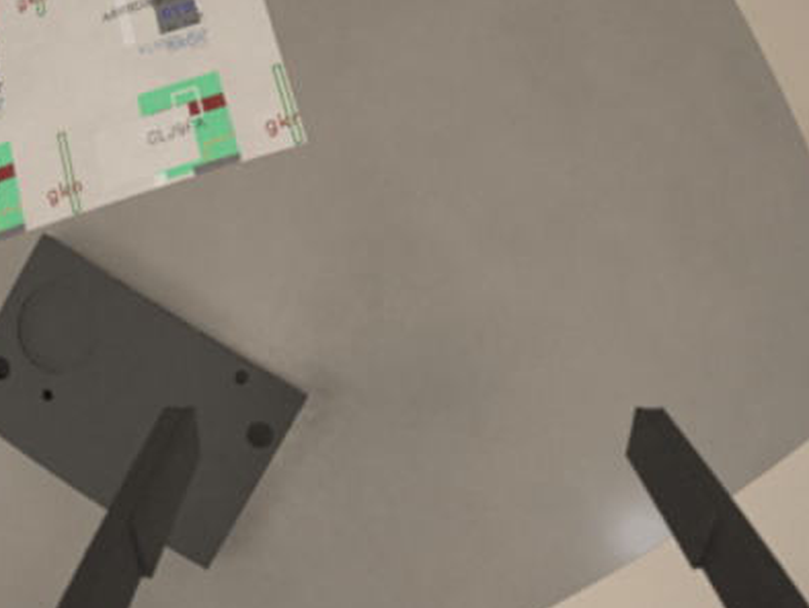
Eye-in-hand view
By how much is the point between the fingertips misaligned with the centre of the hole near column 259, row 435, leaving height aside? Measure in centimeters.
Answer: 6.1 centimeters.
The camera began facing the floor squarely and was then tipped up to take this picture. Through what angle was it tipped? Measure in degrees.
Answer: 8 deg.
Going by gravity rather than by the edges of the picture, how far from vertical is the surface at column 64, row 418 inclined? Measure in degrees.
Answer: 90 deg.
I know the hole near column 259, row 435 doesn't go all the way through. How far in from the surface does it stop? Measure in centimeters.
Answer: 1.1 centimeters.
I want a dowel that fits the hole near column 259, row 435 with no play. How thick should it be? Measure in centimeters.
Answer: 1.5 centimeters.
